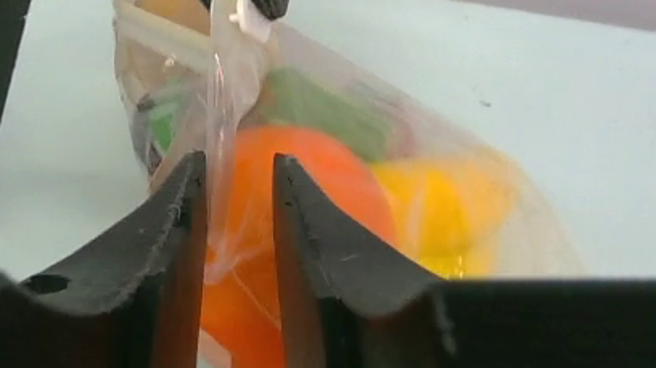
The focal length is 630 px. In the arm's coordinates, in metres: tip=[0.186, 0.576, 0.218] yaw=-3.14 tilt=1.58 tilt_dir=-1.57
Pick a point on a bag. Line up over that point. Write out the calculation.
Bag: pixel (224, 84)
Going straight down, the gripper lands at: (228, 194)
Offset right in the picture ≈ -0.006 m
Offset up in the picture ≈ 0.017 m
Picture right, in the arm's axes = (cos(yaw), sin(yaw)) = (cos(-3.14), sin(-3.14)) = (-1.000, -0.002)
Picture up, in the arm's axes = (-sin(yaw), cos(yaw)) = (0.002, -1.000)
Move = offset right * picture right + offset up * picture up = -0.006 * (-1.000, -0.002) + 0.017 * (0.002, -1.000) = (0.006, -0.017) m
Target = tip + move = (0.186, 0.576) + (0.006, -0.017) = (0.192, 0.559) m
Length of the move = sqrt(0.006^2 + (-0.017)^2) = 0.018 m
Lined up to begin with (within 0.02 m)? 0.018 < 0.02, so yes
